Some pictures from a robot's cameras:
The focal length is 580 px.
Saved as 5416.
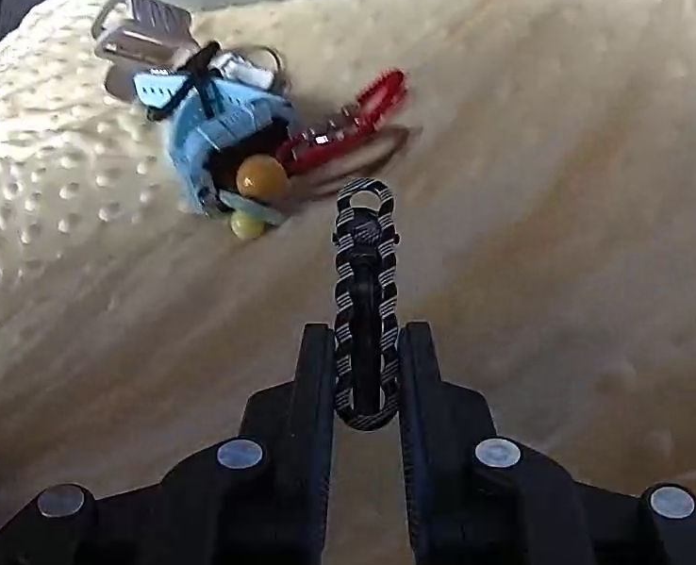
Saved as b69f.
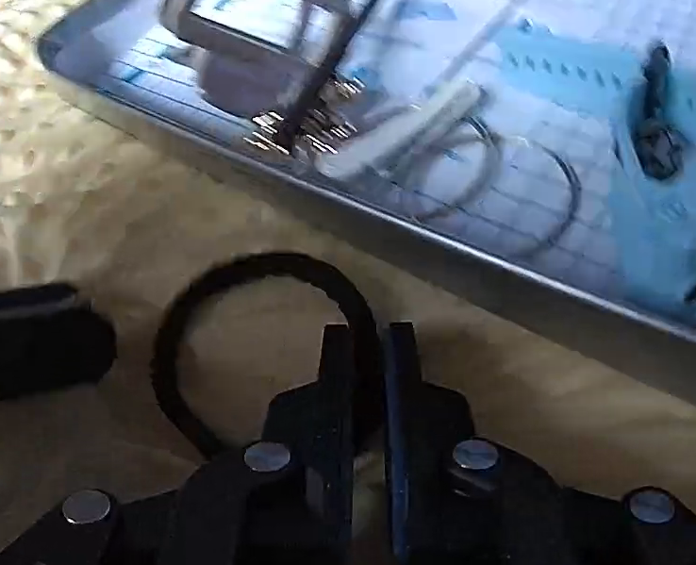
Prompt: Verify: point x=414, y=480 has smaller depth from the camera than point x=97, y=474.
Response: yep

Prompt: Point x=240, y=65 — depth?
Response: 17.8 centimeters.

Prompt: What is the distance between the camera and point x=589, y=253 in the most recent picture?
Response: 12.5 centimeters.

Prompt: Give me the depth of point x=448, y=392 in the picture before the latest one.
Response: Around 9.9 centimeters.

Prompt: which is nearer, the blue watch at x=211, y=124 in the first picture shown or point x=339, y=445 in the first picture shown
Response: I'd say point x=339, y=445 in the first picture shown.

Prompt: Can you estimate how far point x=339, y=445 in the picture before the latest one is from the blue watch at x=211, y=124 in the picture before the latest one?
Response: 13.1 centimeters or so.

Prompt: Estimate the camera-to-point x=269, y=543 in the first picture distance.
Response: Depth: 7.0 centimeters.

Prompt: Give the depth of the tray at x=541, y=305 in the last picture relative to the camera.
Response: 10.0 centimeters, roughly.

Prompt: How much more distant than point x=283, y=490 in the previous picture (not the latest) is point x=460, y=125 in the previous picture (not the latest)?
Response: Depth difference is 12.2 centimeters.

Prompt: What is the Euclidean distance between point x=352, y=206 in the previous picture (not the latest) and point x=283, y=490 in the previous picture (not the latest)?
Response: Best guess: 7.9 centimeters.

